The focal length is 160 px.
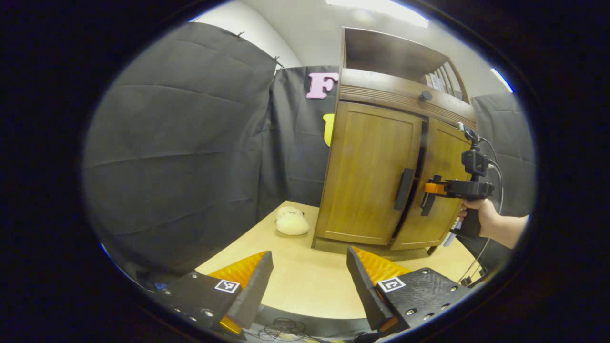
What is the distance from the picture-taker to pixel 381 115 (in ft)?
1.436

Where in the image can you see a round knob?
(426,95)

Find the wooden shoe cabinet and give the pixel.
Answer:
(381, 90)

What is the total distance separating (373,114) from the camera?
44.4 centimetres

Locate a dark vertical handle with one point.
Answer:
(404, 188)

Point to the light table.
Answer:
(305,286)

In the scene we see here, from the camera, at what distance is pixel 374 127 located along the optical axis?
17.85 inches
